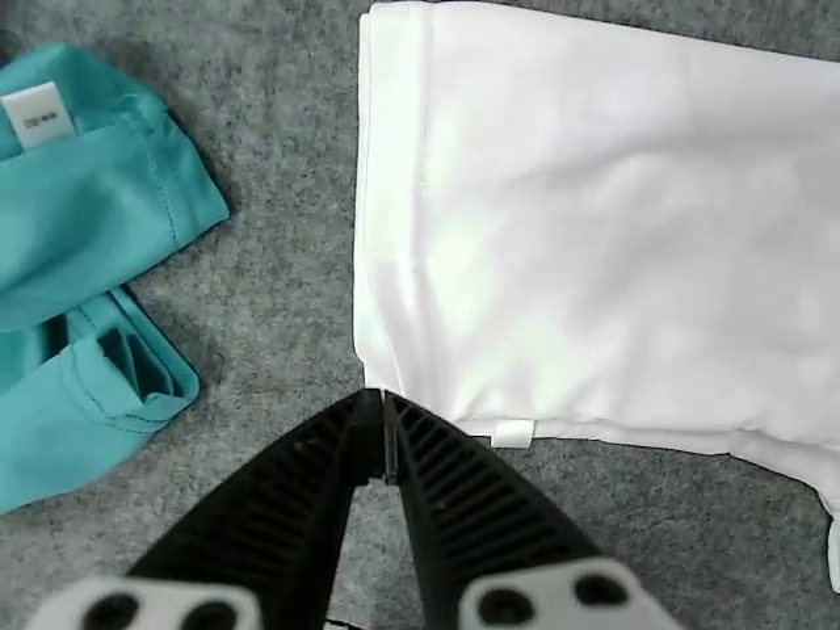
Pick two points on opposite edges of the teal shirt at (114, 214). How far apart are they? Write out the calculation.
Real span ~ 13.1 cm
Edges: (114, 68), (114, 466)
Span in the image = 466 - 68 = 398 px
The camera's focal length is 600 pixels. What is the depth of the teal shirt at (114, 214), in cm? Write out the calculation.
Distance = focal length * real span / span in the image = 600 * 13.1 / 398 = 19.7 cm
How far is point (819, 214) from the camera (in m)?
0.21
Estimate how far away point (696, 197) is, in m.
0.20
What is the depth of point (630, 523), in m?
0.23
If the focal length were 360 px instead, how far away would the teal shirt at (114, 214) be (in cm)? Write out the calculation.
Distance = focal length * real span / span in the image = 360 * 13.1 / 398 = 11.8 cm
